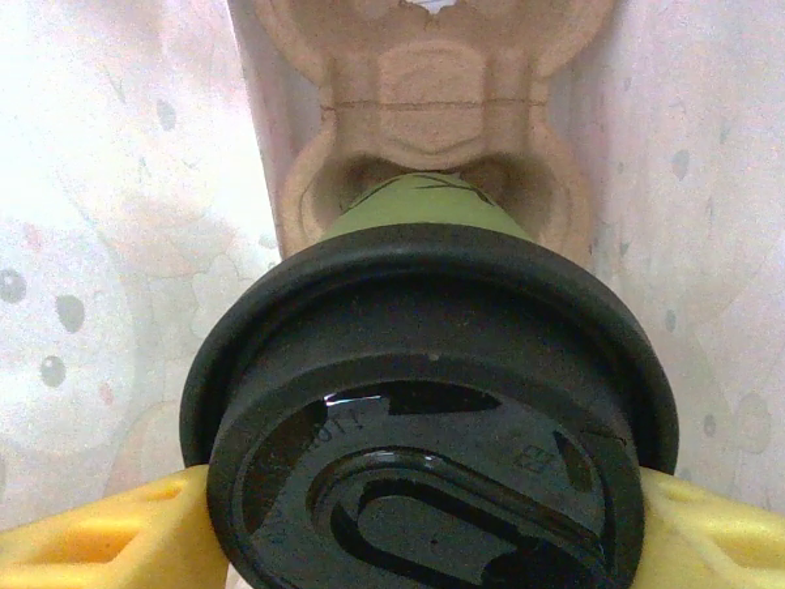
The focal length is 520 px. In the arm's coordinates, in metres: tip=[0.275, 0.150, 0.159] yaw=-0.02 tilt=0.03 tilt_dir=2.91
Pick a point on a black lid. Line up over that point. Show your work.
Black lid: at (431, 509)
Going straight down, the gripper lands at: (422, 496)
Offset right in the image ≈ 0.002 m
Offset up in the image ≈ 0.013 m, after correcting for the viewing angle (in raw pixels, the point is below the landing spot)
Image right, in the arm's axes = (cos(yaw), sin(yaw)) = (cos(-0.02), sin(-0.02)) = (1.000, -0.020)
Image up, in the arm's axes = (-sin(yaw), cos(yaw)) = (0.020, 1.000)
Move = offset right × image right + offset up × image up = 0.002 × (1.000, -0.020) + 0.013 × (0.020, 1.000) = (0.002, 0.013) m
Goal = tip + move = (0.275, 0.150) + (0.002, 0.013) = (0.277, 0.163) m
Distance to move = √(0.002² + 0.013²) = 0.013 m
Lined up before the move (within 0.02 m)? 0.013 < 0.02, so yes
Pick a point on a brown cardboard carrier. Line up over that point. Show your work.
Brown cardboard carrier: at (431, 92)
Going straight down, the gripper lands at: (422, 496)
Offset right in the image ≈ 0.000 m
Offset up in the image ≈ 0.063 m
Image right, in the arm's axes = (cos(yaw), sin(yaw)) = (cos(-0.02), sin(-0.02)) = (1.000, -0.020)
Image up, in the arm's axes = (-sin(yaw), cos(yaw)) = (0.020, 1.000)
Move = offset right × image right + offset up × image up = 0.000 × (1.000, -0.020) + 0.063 × (0.020, 1.000) = (0.001, 0.063) m
Goal = tip + move = (0.275, 0.150) + (0.001, 0.063) = (0.276, 0.213) m
Distance to move = √(0.001² + 0.063²) = 0.063 m
Lined up before the move (within 0.02 m)? 0.063 ≥ 0.02, so no
